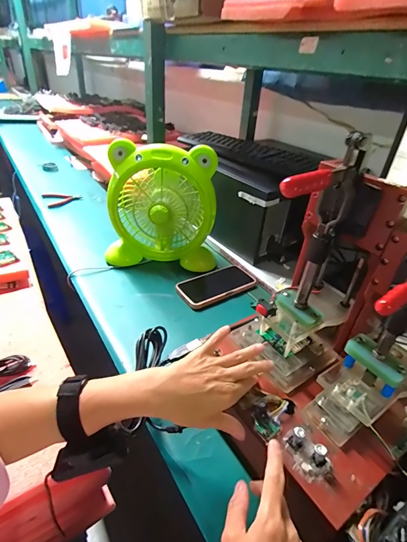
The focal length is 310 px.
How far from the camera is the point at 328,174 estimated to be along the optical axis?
285mm

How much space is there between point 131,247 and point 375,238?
1.706 ft

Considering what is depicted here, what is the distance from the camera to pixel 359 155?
30.2 centimetres

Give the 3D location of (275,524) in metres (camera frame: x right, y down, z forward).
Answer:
(0.058, 0.204, 0.248)

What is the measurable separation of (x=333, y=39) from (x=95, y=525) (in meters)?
0.882

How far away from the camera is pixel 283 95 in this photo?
103.0 cm

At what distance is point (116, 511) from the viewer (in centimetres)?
58.1

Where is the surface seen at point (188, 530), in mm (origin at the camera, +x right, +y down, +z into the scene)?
(-27, 484, 574)

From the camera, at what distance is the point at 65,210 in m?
1.031

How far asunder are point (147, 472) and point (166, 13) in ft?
3.044

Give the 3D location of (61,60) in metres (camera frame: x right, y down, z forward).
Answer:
(-0.553, -0.818, 1.197)

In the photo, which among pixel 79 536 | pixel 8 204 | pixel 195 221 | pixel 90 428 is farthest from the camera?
pixel 8 204

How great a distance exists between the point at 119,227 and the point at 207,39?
1.398 ft

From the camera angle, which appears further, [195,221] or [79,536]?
[195,221]

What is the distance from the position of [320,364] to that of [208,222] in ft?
1.286

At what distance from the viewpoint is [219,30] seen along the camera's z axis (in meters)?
0.582

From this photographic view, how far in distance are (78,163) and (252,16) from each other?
114.1 centimetres

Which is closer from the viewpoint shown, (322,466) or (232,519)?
(232,519)

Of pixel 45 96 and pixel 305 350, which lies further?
pixel 45 96

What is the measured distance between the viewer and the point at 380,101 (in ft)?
2.579

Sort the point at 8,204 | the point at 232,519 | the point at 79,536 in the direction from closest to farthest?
the point at 232,519, the point at 79,536, the point at 8,204

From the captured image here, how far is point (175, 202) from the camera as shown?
659mm

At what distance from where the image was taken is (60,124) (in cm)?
159.5
